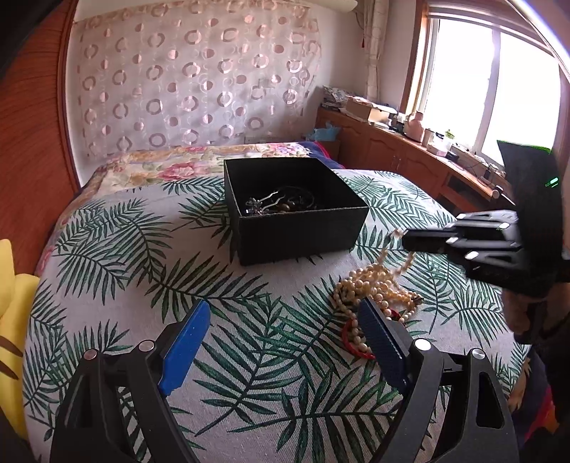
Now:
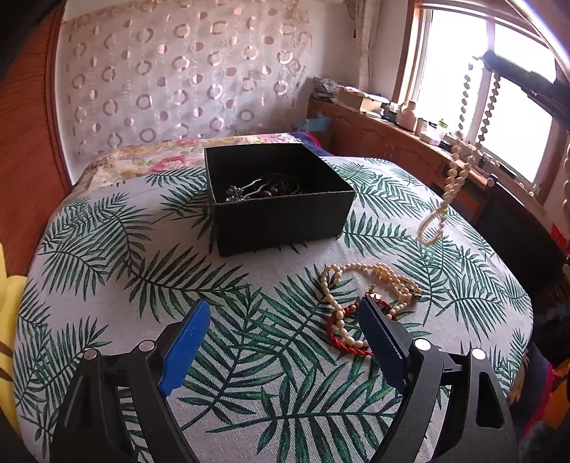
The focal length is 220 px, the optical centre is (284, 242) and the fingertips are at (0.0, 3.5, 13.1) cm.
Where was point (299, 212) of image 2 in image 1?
[317, 225]
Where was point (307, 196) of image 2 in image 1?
[325, 211]
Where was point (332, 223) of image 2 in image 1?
[346, 237]
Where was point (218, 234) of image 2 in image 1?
[240, 245]
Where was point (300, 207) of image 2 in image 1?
[317, 221]
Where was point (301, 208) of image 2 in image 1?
[317, 223]
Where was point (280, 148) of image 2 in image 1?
[296, 162]
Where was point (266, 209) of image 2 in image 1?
[285, 223]
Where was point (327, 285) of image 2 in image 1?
[342, 295]
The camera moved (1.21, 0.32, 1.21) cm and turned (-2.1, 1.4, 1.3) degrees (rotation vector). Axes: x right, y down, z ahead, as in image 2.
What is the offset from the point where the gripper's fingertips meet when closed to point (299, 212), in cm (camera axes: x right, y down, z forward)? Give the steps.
Same point in image 1: (317, 225)
Lens distortion: small
Without the rotation = (317, 225) rotated by (2.1, -1.4, -1.3) degrees = (311, 216)
Parallax in x = 311 − 299 = 12 px
Pixels from centre = 311 − 284 = 27 px
Depth = (focal length × move right − pixels from centre × move ahead) / parallax = (220 × 1.21 − 27 × 1.21) / 12 = (266.2 − 32.67) / 12 = 233.53 / 12 = 19.5 cm
Right of the camera = (x − centre x) × depth / focal length = (299 − 284) × 19.5 / 220 = 1.3 cm
Down from the camera = (y − centre y) × depth / focal length = (212 − 242) × 19.5 / 220 = -2.7 cm
From the fingertips = (right, down, depth) − fingertips = (1.3, -2.7, 19.5) − (0.0, 3.5, 13.1) = (1.3, -6.2, 6.4) cm
Between the fingers? no
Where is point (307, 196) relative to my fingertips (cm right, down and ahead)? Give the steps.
Same point in image 1: (325, 211)
Lens distortion: small
Without the rotation = (325, 211) rotated by (2.1, -1.4, -1.3) degrees = (319, 202)
Parallax in x = 319 − 307 = 12 px
Pixels from centre = 319 − 284 = 35 px
Depth = (focal length × move right − pixels from centre × move ahead) / parallax = (220 × 1.21 − 35 × 1.21) / 12 = (266.2 − 42.35) / 12 = 223.85 / 12 = 18.7 cm
Right of the camera = (x − centre x) × depth / focal length = (307 − 284) × 18.7 / 220 = 2.0 cm
Down from the camera = (y − centre y) × depth / focal length = (196 − 242) × 18.7 / 220 = -3.9 cm
From the fingertips = (right, down, depth) − fingertips = (2.0, -3.9, 18.7) − (0.0, 3.5, 13.1) = (2.0, -7.4, 5.6) cm
Between the fingers? no
